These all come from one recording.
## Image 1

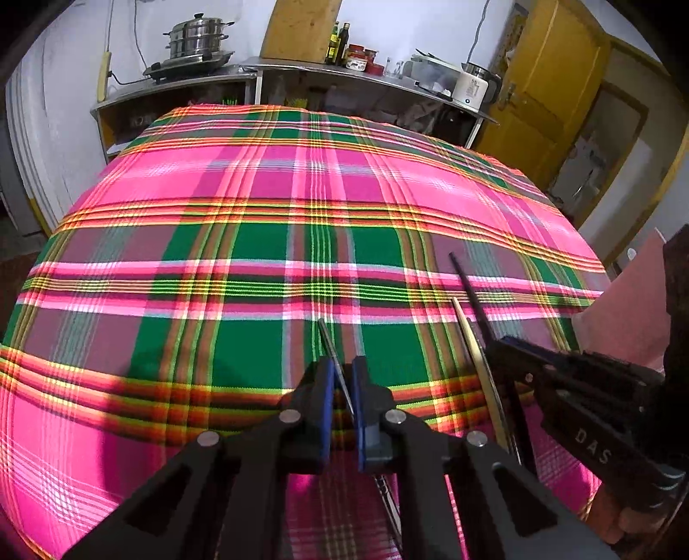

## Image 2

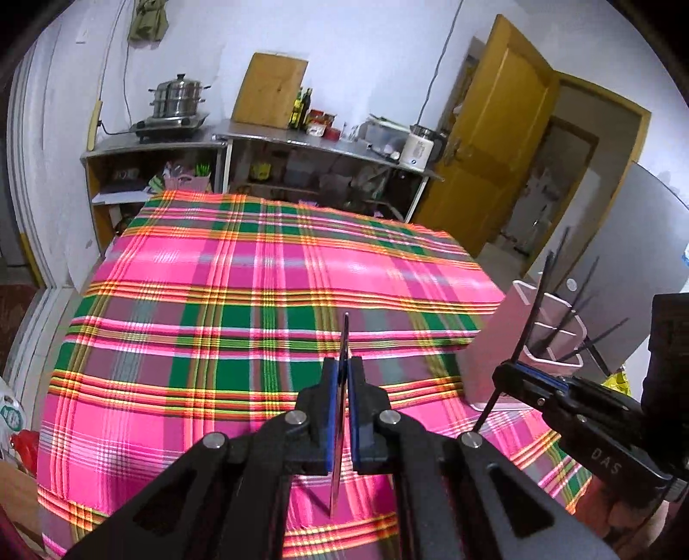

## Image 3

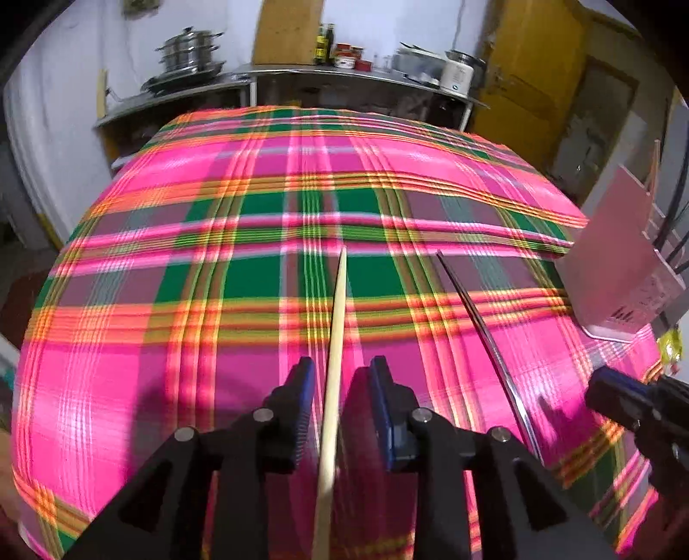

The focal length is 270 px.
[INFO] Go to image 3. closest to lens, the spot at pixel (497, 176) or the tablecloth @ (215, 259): the tablecloth @ (215, 259)
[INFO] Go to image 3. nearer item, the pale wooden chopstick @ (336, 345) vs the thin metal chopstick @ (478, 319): the pale wooden chopstick
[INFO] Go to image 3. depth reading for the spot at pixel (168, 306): 13.6 centimetres
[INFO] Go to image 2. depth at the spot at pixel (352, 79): 115.0 centimetres
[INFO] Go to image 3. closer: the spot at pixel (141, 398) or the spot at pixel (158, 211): the spot at pixel (141, 398)
